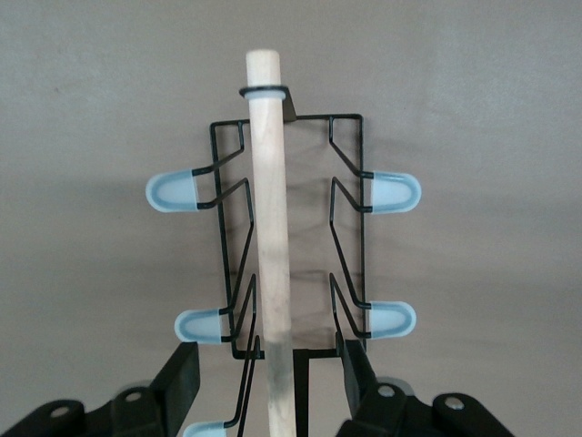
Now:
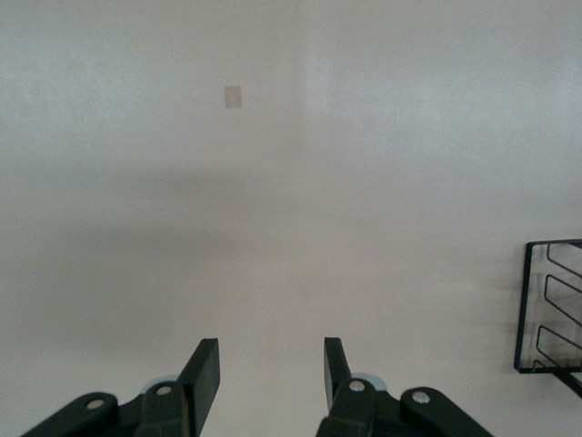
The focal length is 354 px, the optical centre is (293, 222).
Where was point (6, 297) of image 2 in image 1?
out of view
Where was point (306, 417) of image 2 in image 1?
out of view
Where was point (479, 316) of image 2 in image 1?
out of view
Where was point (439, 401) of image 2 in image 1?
on the gripper
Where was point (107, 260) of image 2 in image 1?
[103, 256]
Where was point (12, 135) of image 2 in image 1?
out of view
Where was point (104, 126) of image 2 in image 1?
[96, 19]
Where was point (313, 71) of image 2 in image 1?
out of view
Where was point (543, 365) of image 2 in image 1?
out of view
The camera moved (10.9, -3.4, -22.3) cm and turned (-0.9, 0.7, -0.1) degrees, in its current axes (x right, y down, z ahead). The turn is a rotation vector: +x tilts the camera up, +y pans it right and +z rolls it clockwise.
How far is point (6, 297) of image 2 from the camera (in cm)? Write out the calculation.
In image 1: out of view, so can't triangulate
Depth by eye ≈ 58.2 cm
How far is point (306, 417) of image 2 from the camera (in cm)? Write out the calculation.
In image 1: out of view, so can't triangulate
Depth by eye ≈ 62.5 cm
